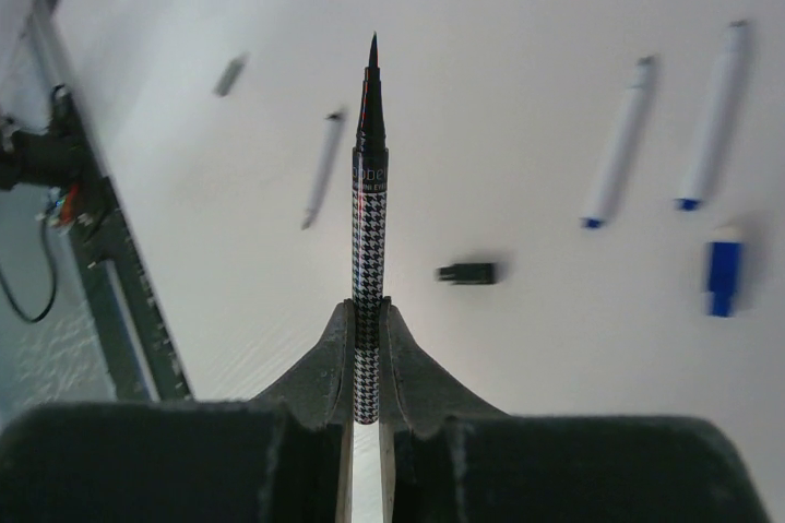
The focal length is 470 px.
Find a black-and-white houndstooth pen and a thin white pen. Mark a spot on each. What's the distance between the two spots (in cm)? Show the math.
Black-and-white houndstooth pen: at (371, 154), depth ≈ 12.0 cm
Thin white pen: at (622, 141), depth ≈ 23.7 cm
Difference across the image ≈ 13.1 cm
Depth difference = 23.7 − 12.0 = 11.7 cm
Distance = √(difference across the image² + depth difference²) = √(13.1² + 11.7²) = 17.6 cm
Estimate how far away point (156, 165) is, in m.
0.487
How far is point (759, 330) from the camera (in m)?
0.204
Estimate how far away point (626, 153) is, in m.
0.236
